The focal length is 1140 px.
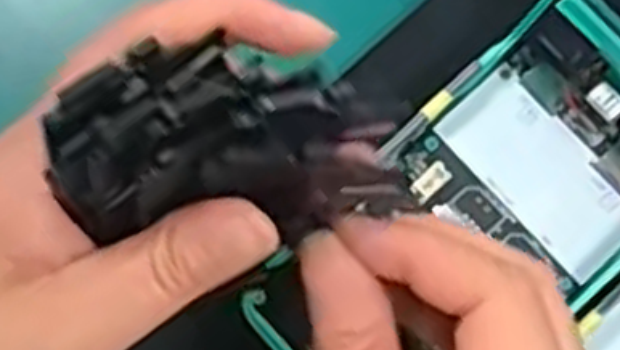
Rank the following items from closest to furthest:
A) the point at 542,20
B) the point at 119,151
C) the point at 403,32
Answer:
the point at 119,151, the point at 542,20, the point at 403,32

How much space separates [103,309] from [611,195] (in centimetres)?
17.3

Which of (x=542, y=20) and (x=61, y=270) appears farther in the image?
(x=542, y=20)

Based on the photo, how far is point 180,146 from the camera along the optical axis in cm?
24.5

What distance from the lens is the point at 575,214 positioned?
13.97 inches

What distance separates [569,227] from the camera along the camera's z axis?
35.4 centimetres

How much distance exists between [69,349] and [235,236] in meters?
0.044

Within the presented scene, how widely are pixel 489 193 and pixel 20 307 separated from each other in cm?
15.8

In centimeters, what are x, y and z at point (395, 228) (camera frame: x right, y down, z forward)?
(2.0, 1.3, 27.0)

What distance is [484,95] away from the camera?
360 mm

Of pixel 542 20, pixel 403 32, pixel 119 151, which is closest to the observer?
pixel 119 151

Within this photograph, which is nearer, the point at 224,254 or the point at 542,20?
the point at 224,254

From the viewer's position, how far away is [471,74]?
35.1 cm

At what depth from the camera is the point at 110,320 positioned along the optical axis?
0.258m

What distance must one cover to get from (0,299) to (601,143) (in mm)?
192

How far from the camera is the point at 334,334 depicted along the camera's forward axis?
271mm

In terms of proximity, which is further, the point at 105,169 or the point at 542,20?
the point at 542,20

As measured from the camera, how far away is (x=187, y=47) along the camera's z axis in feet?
0.820

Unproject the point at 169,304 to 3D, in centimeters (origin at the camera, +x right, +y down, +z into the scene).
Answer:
(-3.2, 2.9, 26.3)

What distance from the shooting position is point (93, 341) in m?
0.259

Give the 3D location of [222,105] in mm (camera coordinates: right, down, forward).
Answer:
(-18, -15, 240)

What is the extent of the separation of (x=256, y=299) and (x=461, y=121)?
85 millimetres
